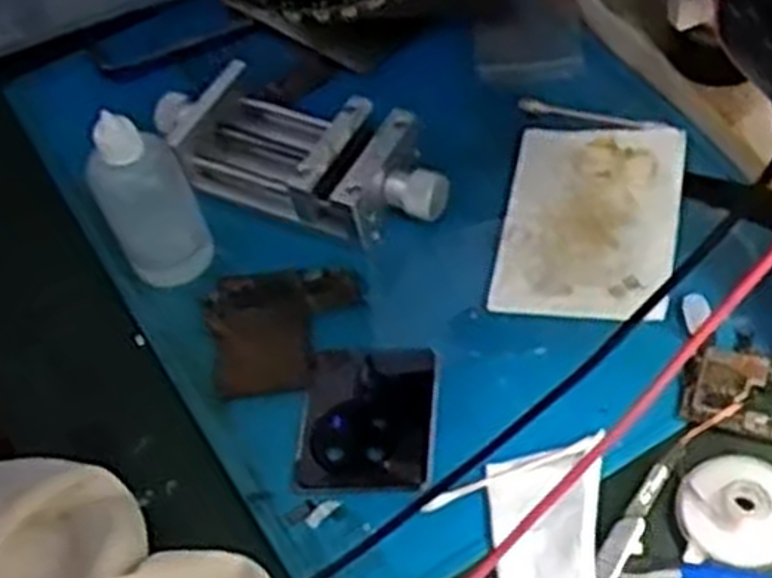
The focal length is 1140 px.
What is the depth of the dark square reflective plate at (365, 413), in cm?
44.1
